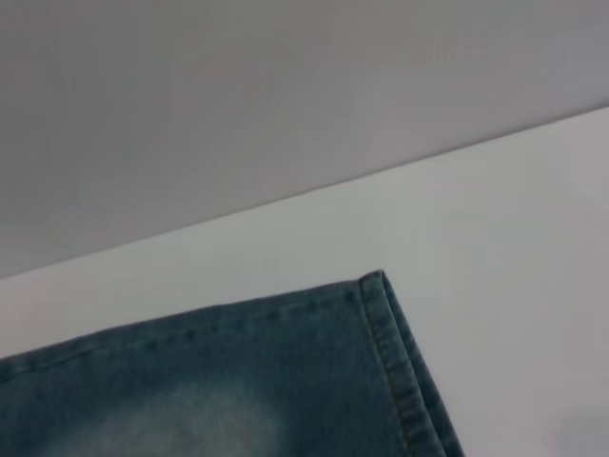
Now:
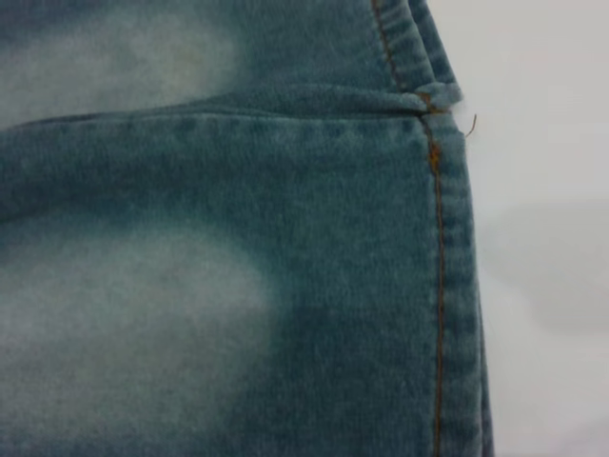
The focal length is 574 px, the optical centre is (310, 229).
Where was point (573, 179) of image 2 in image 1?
out of view
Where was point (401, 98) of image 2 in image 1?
out of view
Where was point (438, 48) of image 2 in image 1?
[450, 433]
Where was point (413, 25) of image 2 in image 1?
[427, 416]
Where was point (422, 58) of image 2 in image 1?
[436, 448]
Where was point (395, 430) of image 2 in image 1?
out of view
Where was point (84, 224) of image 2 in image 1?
out of view
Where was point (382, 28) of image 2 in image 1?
[401, 415]
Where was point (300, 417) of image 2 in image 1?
out of view
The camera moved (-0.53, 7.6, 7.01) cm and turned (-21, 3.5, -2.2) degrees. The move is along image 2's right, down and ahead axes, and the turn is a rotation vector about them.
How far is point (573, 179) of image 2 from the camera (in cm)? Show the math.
Same point in image 1: out of view, so can't triangulate
Depth ≈ 23.3 cm
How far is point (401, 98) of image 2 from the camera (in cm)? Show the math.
Same point in image 1: out of view, so can't triangulate
Depth ≈ 23.6 cm
